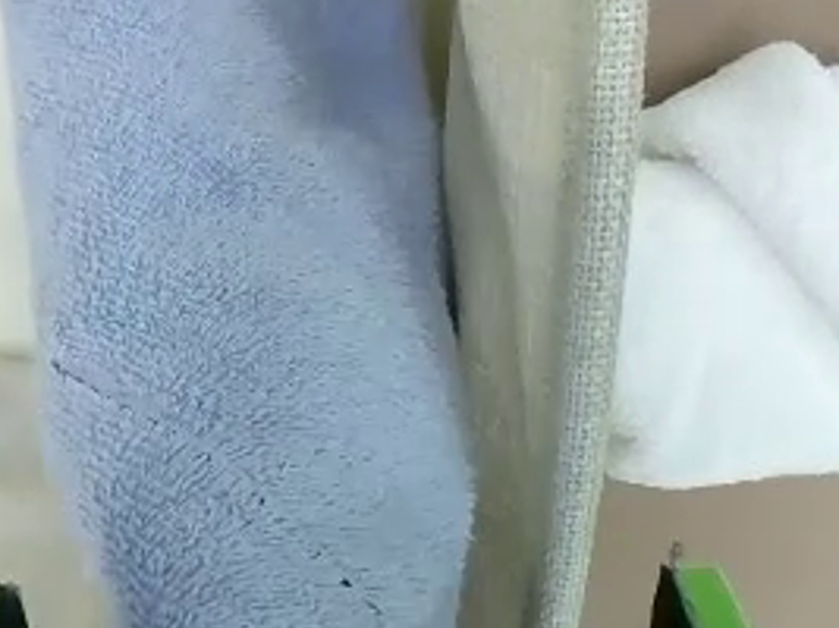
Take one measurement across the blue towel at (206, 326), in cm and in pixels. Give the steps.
Physical span: about 6.8 cm
Edge pixels: (43, 346), (445, 297)
Span in the image = sqrt((445 - 43)^2 + (346 - 297)^2) = 405 px
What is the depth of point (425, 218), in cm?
20.6
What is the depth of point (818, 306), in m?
0.226
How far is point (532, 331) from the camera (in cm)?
17.9
